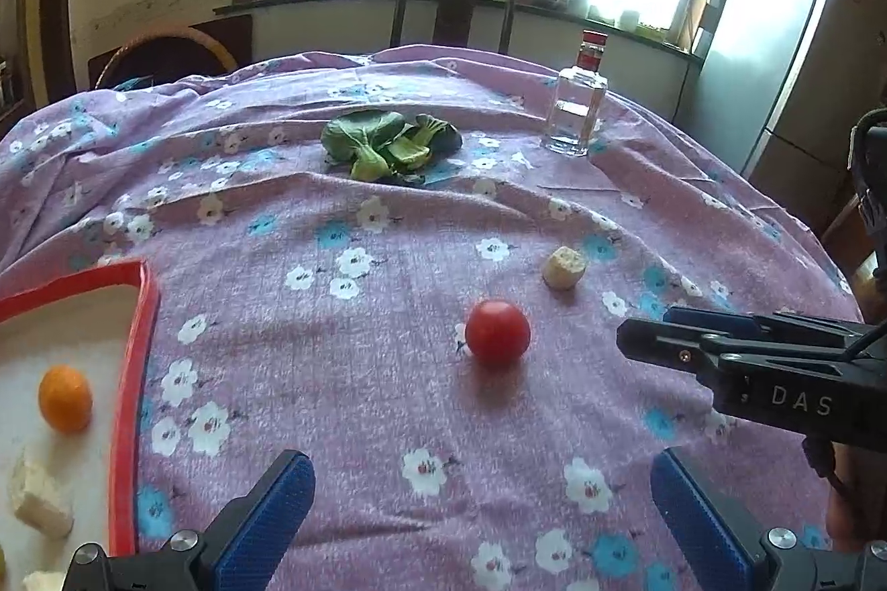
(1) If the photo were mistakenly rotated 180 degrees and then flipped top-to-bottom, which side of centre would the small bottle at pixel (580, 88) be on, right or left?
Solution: left
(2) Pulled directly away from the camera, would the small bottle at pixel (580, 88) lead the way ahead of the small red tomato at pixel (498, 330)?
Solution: yes
